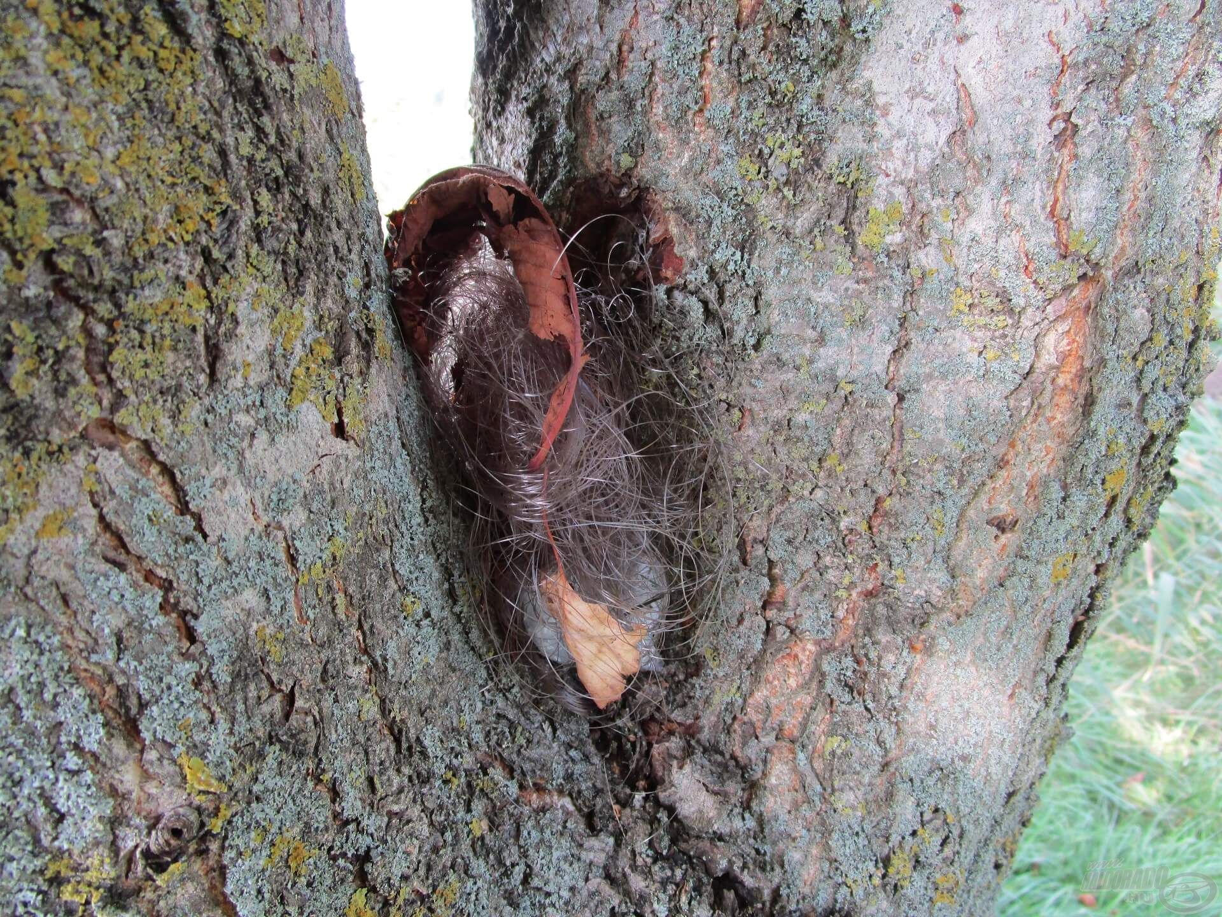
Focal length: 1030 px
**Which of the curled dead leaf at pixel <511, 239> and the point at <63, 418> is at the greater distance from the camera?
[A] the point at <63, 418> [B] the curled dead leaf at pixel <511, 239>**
B

